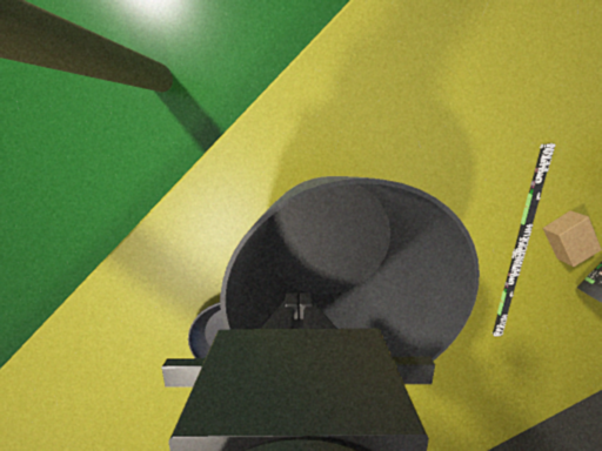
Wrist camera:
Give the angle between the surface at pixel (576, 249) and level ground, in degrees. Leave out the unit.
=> 0
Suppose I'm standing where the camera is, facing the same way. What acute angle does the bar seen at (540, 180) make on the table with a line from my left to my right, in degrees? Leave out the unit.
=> 86
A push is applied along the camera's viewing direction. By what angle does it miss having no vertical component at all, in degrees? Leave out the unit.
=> 68
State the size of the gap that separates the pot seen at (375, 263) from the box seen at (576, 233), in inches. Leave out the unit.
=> 7.4
